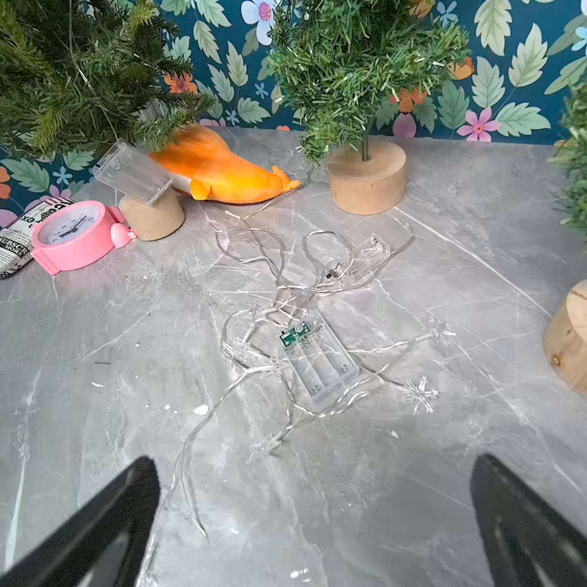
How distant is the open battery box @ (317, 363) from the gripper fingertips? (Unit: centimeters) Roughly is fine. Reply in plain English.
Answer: approx 23 centimetres
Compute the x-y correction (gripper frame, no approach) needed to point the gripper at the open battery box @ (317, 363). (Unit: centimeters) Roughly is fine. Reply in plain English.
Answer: It's 1 centimetre right and 12 centimetres down.
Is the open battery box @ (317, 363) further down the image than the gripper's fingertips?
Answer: No.
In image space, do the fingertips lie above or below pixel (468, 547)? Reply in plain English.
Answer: The fingertips appear above pixel (468, 547) in the picture.
